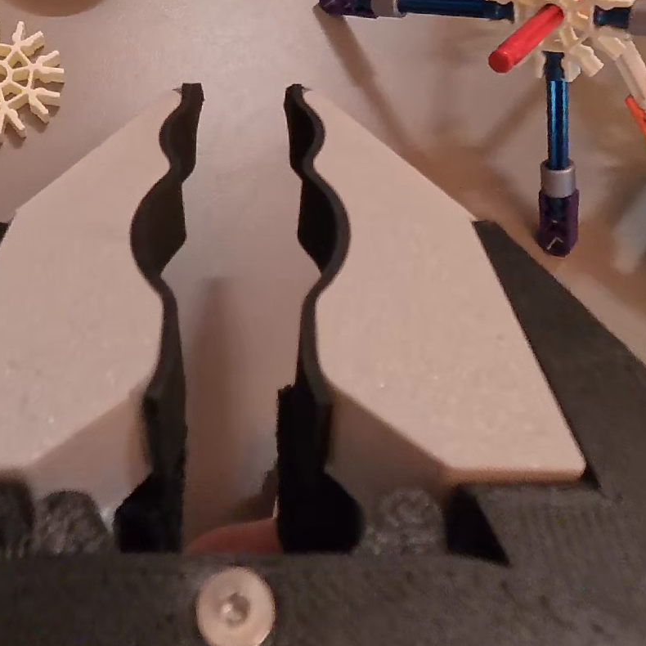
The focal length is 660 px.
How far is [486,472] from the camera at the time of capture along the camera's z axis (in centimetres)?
7.1

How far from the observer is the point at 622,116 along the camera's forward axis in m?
0.242

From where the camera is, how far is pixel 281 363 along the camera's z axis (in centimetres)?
19.0

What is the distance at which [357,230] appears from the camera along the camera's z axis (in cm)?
9.4

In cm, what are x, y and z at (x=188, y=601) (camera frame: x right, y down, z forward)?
(-1.1, 2.0, 5.6)

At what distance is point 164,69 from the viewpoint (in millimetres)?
189

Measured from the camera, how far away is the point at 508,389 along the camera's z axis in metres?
0.078

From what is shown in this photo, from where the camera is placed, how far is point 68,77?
0.588 ft

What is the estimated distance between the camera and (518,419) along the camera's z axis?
75mm

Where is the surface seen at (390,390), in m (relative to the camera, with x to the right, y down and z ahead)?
(0.007, 0.006, 0.076)

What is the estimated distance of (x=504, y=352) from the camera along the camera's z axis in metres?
0.081
